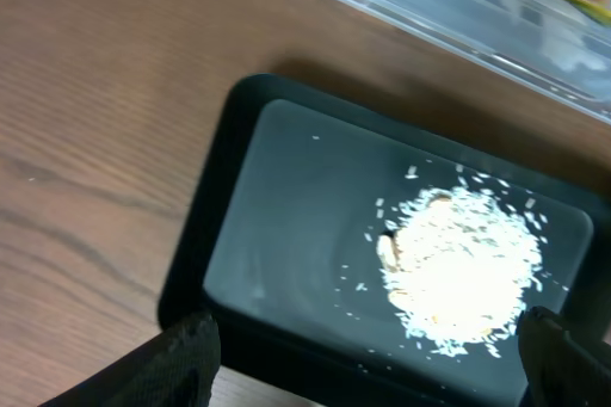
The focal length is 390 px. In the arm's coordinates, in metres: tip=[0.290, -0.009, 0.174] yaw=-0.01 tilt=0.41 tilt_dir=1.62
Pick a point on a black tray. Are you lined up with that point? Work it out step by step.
Black tray: at (309, 335)
Going straight down, the gripper lands at: (370, 229)
Offset right in the picture ≈ -0.044 m
Offset up in the picture ≈ -0.080 m
Picture right, in the arm's axes = (cos(yaw), sin(yaw)) = (cos(-0.01), sin(-0.01)) = (1.000, -0.010)
Picture up, in the arm's axes = (-sin(yaw), cos(yaw)) = (0.010, 1.000)
Move = offset right · picture right + offset up · picture up = -0.044 · (1.000, -0.010) + (-0.080) · (0.010, 1.000) = (-0.045, -0.080) m
New position = tip + move = (0.290, -0.009) + (-0.045, -0.080) = (0.245, -0.089) m
Distance to move = √((-0.045)² + (-0.080)²) = 0.092 m
Lined up (within 0.02 m)? 0.092 ≥ 0.02, so no
